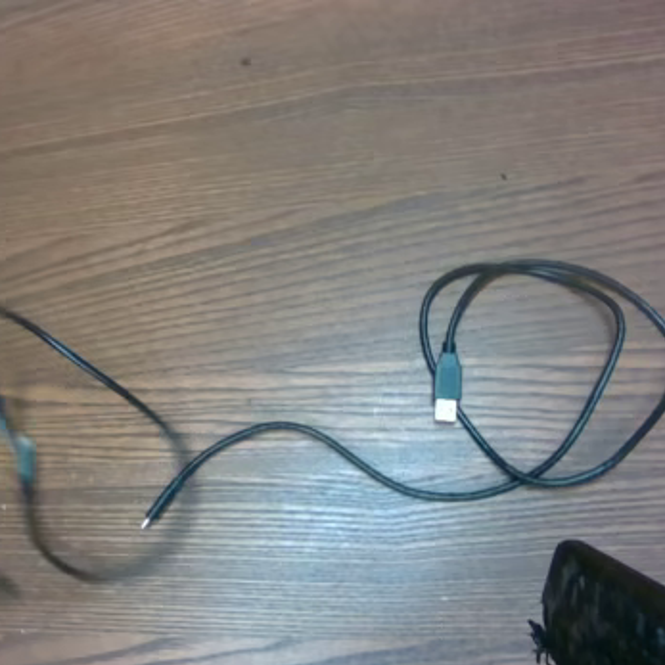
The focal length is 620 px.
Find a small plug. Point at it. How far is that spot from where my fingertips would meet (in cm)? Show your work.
Where the fingertips would meet: at (244, 570), depth ≈ 9.5 cm
Small plug: at (449, 376), depth ≈ 37.6 cm
Forward = object depth - fingertip depth = 37.6 - 9.5 = 28.1 cm
Right of the fingertips ≈ 12.3 cm
Down from the fingertips ≈ -1.4 cm
Straight-line distance = √(forward² + right² + down²) = √(28.1² + 12.3² + (-1.4)²) = 30.7 cm
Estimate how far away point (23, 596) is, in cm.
39.9
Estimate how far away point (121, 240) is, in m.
0.472
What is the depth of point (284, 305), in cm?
42.7
